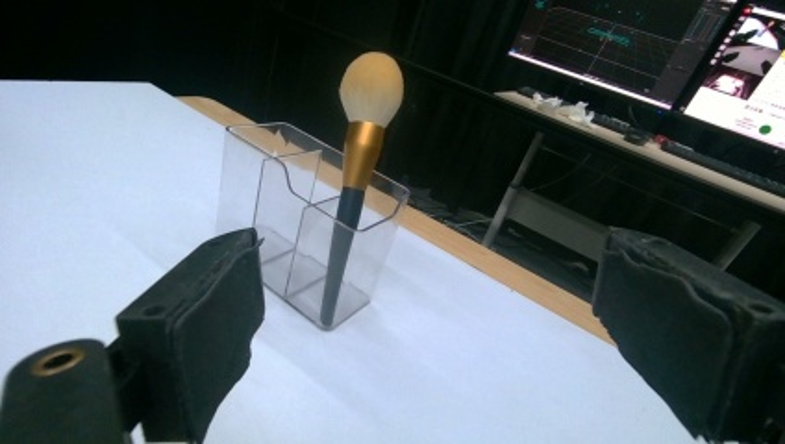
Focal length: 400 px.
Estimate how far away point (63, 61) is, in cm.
109.8
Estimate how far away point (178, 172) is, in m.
0.412
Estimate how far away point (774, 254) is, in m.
1.444
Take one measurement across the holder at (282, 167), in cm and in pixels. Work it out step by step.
True size ≈ 13.3 cm
Opposite edges: (222, 181), (380, 267)
Apparent size = √((380 - 222)² + (267 - 181)²) = 180 px
